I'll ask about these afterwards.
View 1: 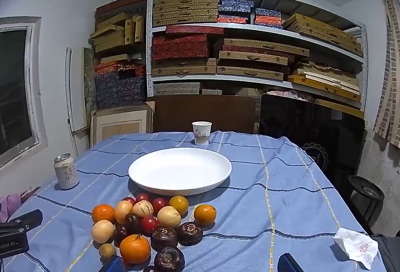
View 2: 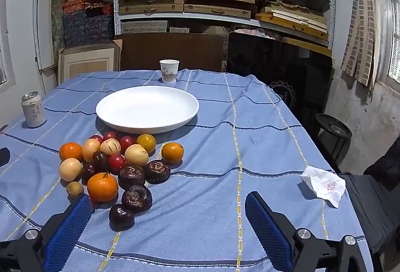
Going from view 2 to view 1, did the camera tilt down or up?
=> up
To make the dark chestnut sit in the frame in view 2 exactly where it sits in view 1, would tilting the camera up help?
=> yes
